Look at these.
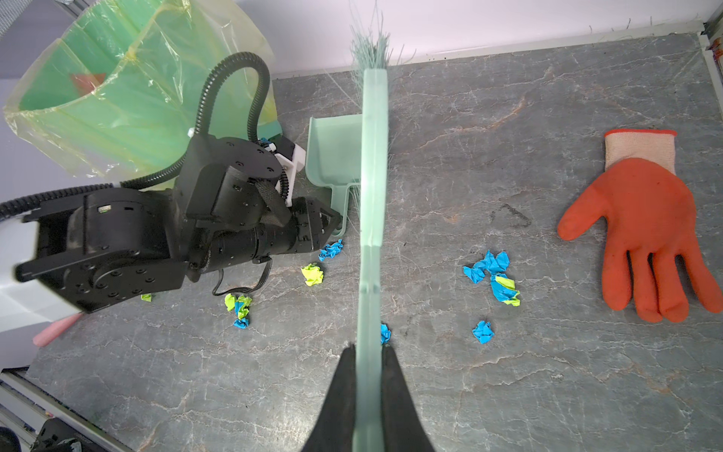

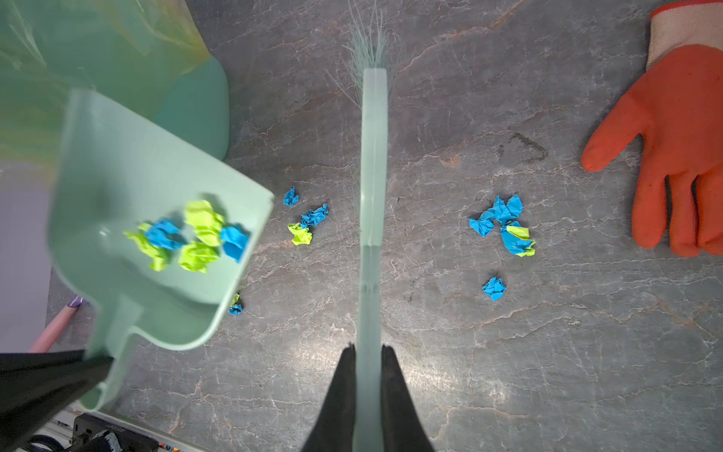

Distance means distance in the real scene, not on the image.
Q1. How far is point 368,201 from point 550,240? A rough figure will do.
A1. Roughly 264 millimetres

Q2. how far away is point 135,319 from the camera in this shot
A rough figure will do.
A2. Roughly 185 millimetres

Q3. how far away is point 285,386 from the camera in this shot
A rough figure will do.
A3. Roughly 350 millimetres

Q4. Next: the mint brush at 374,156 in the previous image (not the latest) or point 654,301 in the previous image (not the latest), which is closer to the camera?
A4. The mint brush at 374,156 in the previous image (not the latest)

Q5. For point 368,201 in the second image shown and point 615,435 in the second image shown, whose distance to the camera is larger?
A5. Point 615,435 in the second image shown

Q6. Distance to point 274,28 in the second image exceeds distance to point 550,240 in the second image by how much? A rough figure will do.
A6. Roughly 128 millimetres

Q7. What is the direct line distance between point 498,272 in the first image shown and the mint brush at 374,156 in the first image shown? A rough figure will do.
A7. Roughly 297 millimetres

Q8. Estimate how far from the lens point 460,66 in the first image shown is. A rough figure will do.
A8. Roughly 465 millimetres

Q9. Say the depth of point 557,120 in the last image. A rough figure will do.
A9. Roughly 276 millimetres

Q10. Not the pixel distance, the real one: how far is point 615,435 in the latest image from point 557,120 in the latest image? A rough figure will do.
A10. Roughly 299 millimetres

